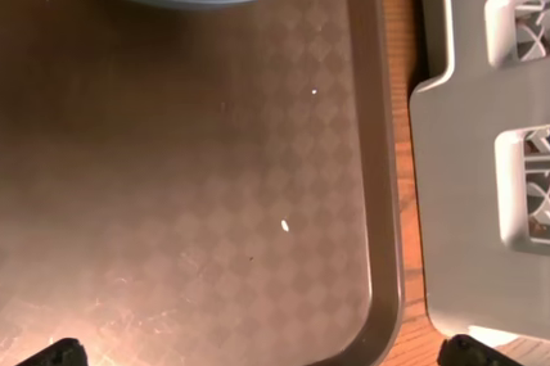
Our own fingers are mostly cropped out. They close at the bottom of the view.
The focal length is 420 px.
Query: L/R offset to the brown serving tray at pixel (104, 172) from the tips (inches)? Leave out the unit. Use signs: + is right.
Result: -2.9
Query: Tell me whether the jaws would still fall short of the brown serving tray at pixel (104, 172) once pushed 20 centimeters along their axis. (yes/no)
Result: No
